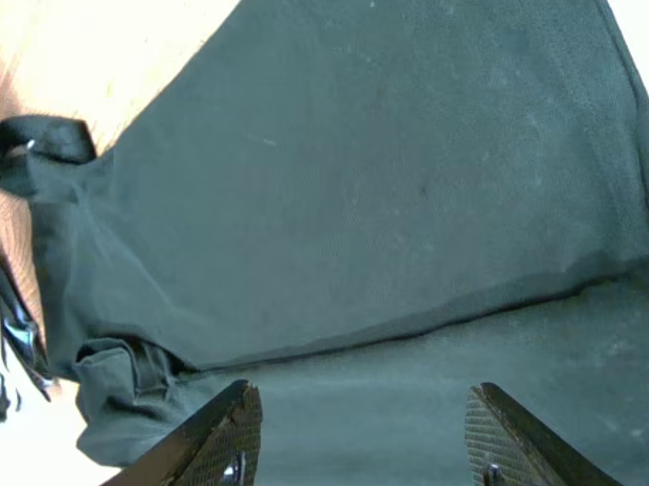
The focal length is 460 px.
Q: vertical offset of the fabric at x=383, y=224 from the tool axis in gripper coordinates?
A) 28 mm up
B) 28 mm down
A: B
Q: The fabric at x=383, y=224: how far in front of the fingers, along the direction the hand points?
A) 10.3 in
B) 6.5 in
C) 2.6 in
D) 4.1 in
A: B
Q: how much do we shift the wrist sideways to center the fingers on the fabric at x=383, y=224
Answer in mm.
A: 11 mm right
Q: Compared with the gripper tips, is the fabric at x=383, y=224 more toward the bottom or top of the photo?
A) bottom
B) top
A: B
